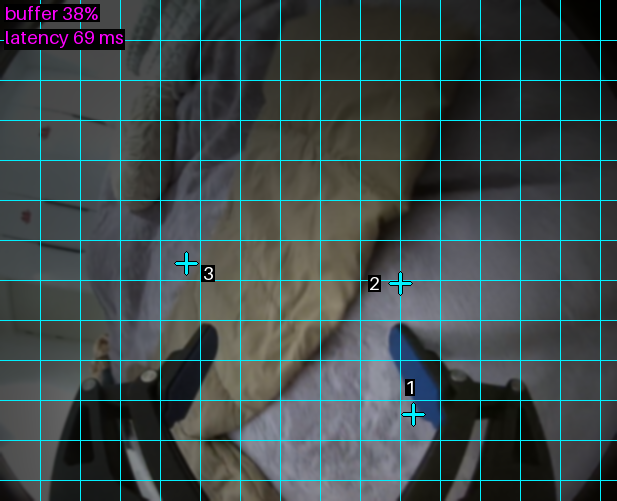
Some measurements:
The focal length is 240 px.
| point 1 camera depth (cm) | 10.0 |
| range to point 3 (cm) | 35.0 |
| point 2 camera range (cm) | 12.2 |
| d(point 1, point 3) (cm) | 36.2 |
